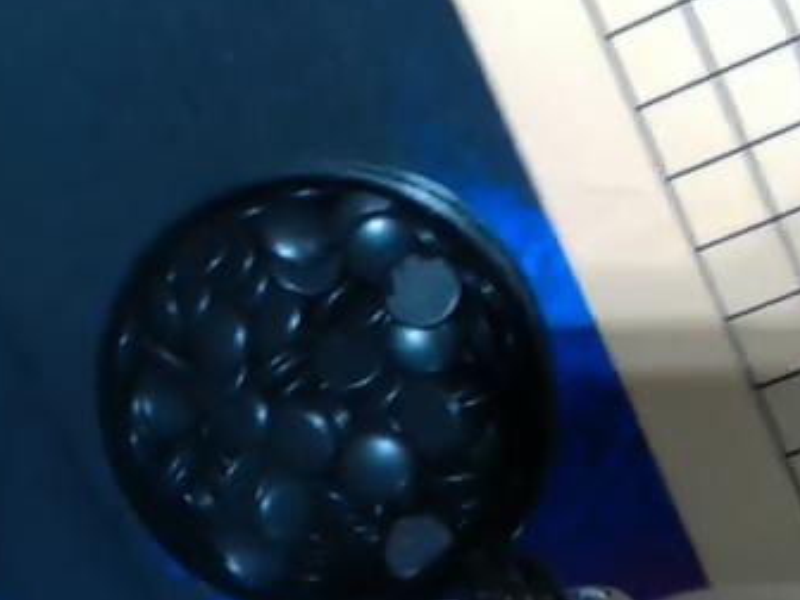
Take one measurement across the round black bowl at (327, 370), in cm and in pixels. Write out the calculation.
Actual span ≈ 12.7 cm
Edge pixels: (100, 418), (549, 362)
Span in pixels = √((549 - 100)² + (418 - 362)²) = 452 px
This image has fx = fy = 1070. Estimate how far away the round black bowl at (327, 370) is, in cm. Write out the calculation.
Distance from the camera = focal length × actual span / span in pixels = 1070 × 12.7 / 452 = 30.1 cm
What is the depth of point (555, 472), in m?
0.339
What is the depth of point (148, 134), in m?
0.342
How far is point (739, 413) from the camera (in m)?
0.326
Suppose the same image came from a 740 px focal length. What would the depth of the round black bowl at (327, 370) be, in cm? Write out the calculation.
Distance from the camera = focal length × actual span / span in pixels = 740 × 12.7 / 452 = 20.8 cm
